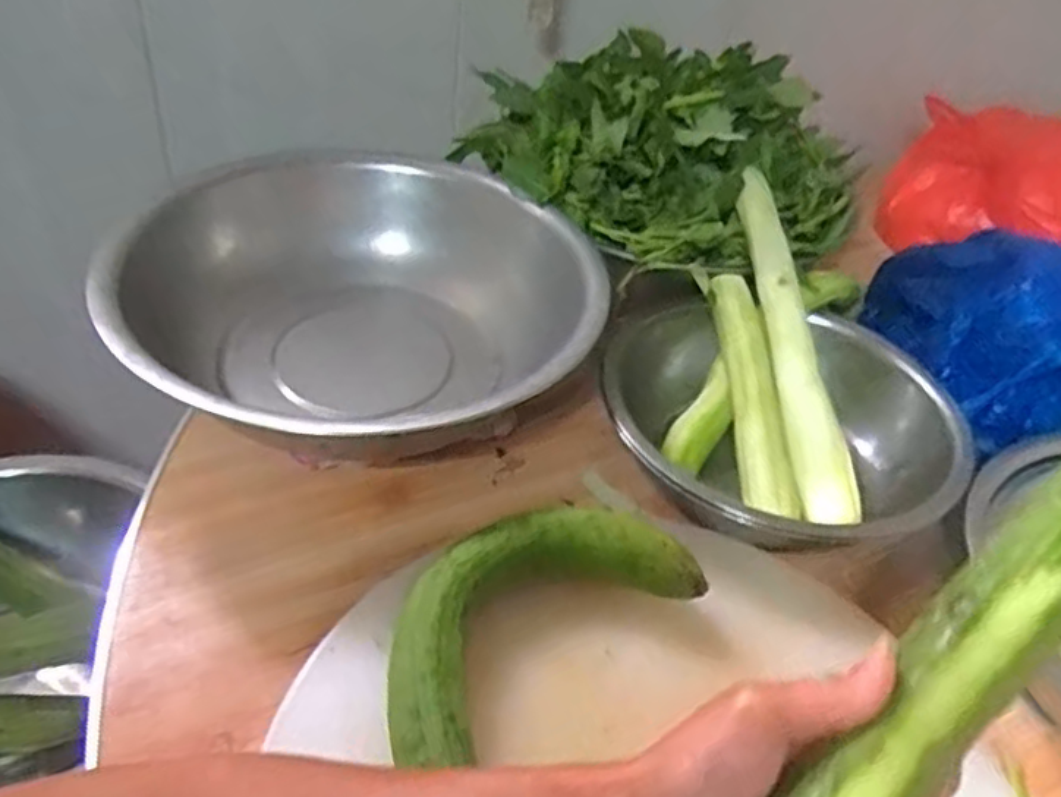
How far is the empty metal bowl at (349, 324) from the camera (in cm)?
68.3
